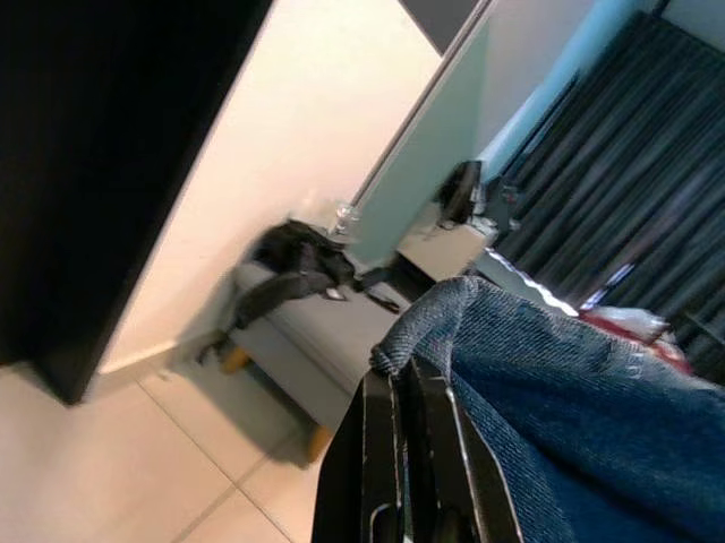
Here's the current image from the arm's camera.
delta depth the spot at pixel <116, 375> vs the hem near <453, 307>? Use centimeters.

87.3

Tell me the distance from the camera to the spot at pixel <114, 307>. Use centimeters.

84.9

I want the one farther from the camera, the spot at pixel <265, 241> or the spot at pixel <321, 76>.

spot at pixel <265, 241>

Say whether the spot at pixel <190, 371> is located less than 70cm from the camera that shot this. True or false?

False.

